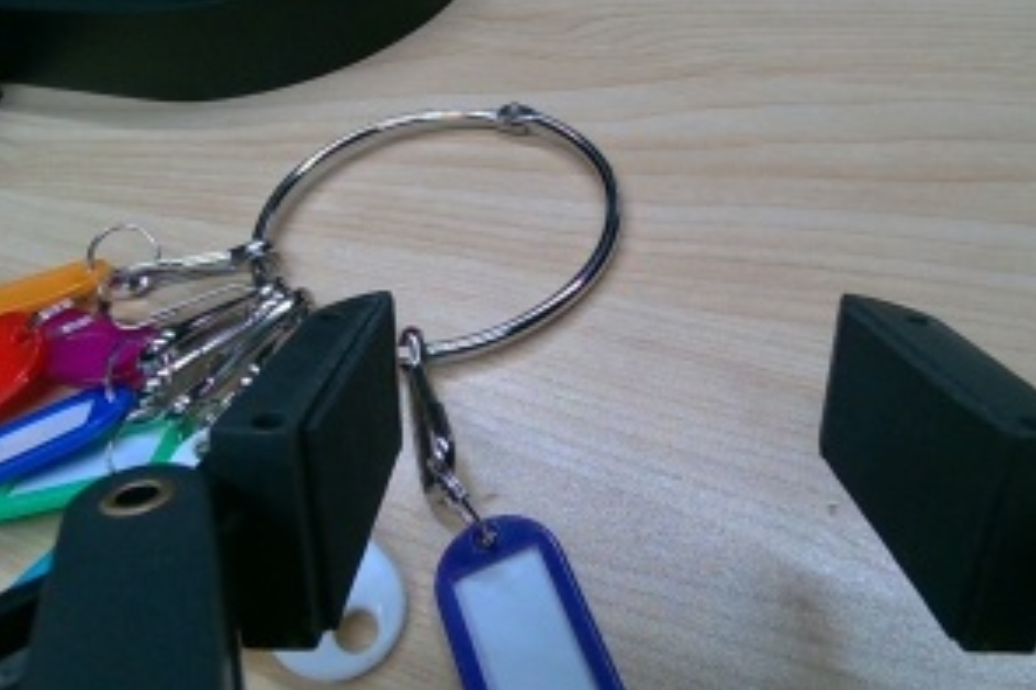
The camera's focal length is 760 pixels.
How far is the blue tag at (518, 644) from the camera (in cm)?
11.5
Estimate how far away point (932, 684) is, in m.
0.11
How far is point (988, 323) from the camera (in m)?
0.14
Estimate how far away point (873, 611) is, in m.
0.11
